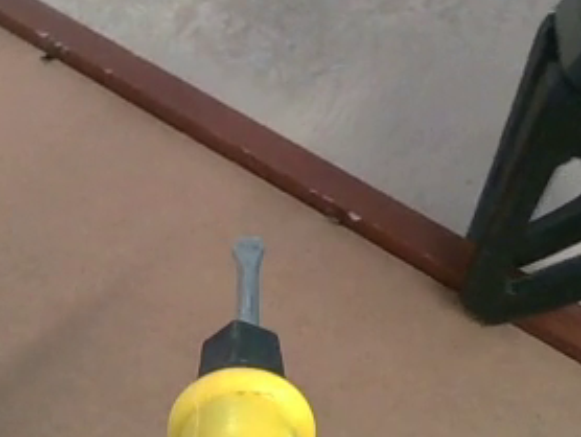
Depth comparison of the spot at pixel (x=216, y=366) and the spot at pixel (x=164, y=139): the farther is the spot at pixel (x=164, y=139).
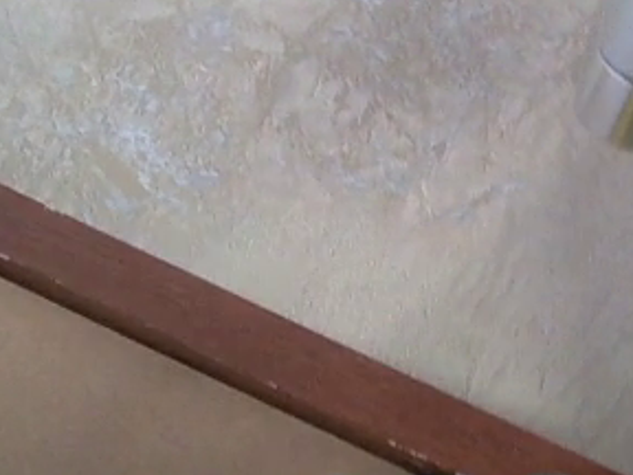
Depth comparison of the spot at pixel (x=453, y=111) and the spot at pixel (x=132, y=352): the farther is the spot at pixel (x=453, y=111).
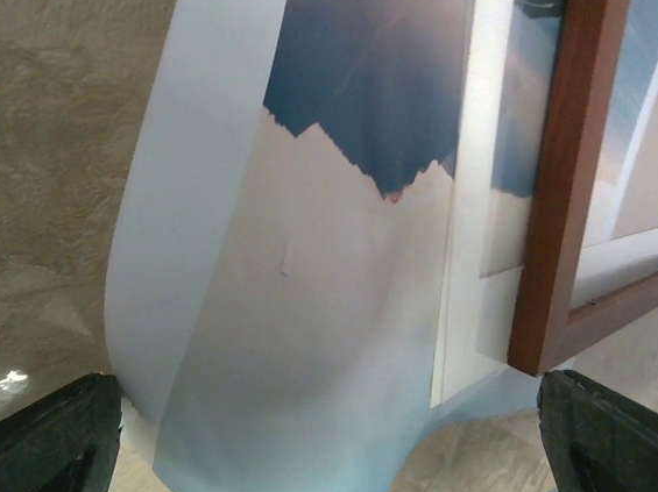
Depth comparison of the spot at pixel (x=320, y=183) and the spot at pixel (x=553, y=182): the farther is the spot at pixel (x=553, y=182).
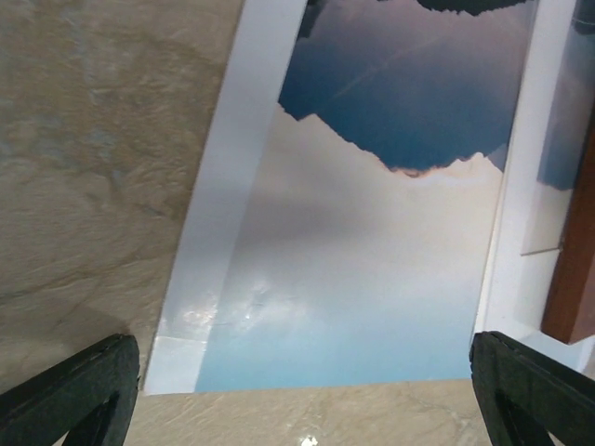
Depth comparison of the spot at pixel (x=423, y=29) and the spot at pixel (x=502, y=145): the farther is the spot at pixel (x=502, y=145).
